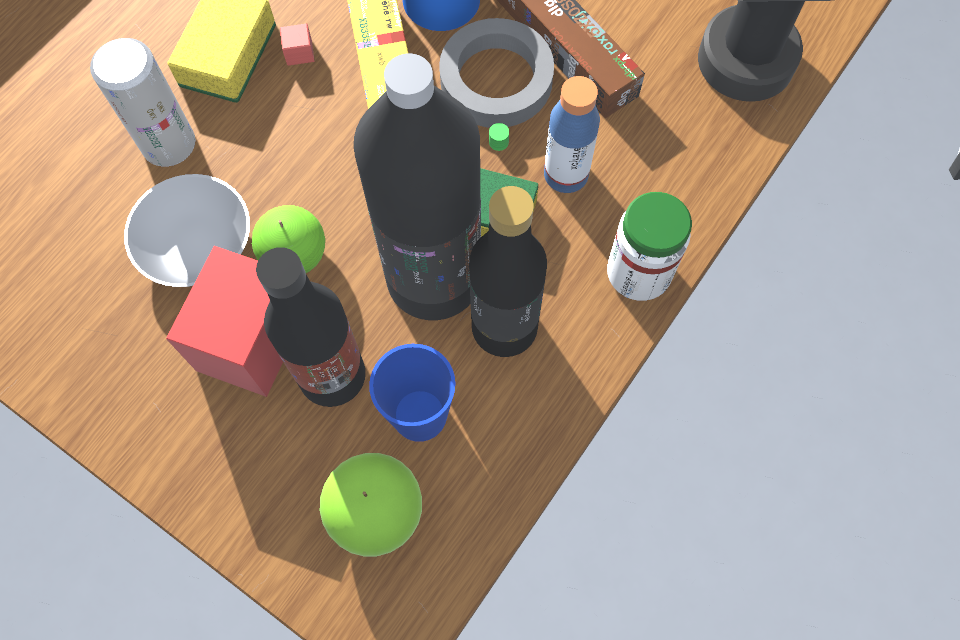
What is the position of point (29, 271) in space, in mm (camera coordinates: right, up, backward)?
(-418, 45, -877)

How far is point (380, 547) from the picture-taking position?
73.4cm

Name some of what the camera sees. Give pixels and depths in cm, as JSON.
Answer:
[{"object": "cube", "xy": [297, 44], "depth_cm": 93.3}, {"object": "bottle", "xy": [507, 276], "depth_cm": 69.7}]

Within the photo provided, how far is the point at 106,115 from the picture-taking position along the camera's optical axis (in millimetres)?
937

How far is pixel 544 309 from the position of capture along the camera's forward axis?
0.861 metres

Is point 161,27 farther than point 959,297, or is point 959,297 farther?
point 959,297

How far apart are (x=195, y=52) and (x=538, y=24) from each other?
0.336m

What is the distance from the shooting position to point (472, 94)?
3.003ft

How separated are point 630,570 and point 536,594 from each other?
0.567ft

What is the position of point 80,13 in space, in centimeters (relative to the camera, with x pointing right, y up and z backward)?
(-41.4, 31.8, -98.1)

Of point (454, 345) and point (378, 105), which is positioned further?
point (454, 345)

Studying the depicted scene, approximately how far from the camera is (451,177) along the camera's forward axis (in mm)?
638

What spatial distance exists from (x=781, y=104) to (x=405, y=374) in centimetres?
46.8

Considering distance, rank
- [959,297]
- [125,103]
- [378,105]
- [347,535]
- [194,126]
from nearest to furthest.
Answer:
[378,105]
[347,535]
[125,103]
[194,126]
[959,297]

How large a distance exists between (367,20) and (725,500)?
1154 mm

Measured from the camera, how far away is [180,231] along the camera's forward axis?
2.908 ft

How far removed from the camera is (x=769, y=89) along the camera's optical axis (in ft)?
3.015

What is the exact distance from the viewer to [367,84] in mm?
902
